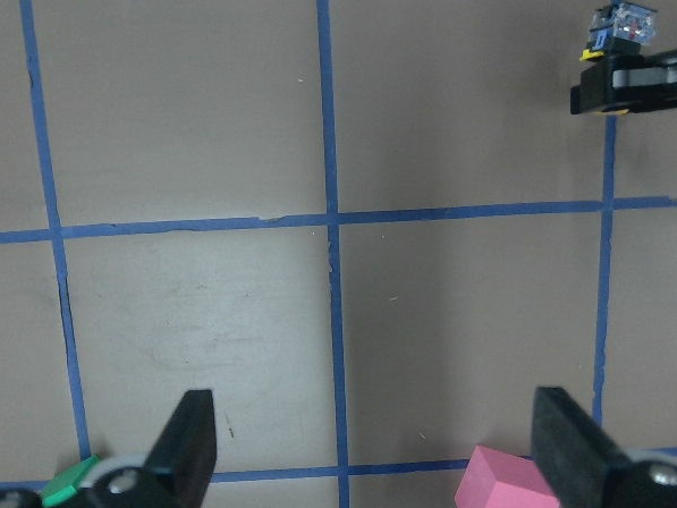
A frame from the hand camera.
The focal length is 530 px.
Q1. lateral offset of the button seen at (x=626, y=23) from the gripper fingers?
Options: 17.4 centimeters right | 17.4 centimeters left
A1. 17.4 centimeters right

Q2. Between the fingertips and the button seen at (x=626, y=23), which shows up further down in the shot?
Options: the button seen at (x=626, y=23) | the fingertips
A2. the fingertips

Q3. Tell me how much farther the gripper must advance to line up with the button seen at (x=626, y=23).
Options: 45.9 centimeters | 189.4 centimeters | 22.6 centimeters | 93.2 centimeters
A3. 22.6 centimeters

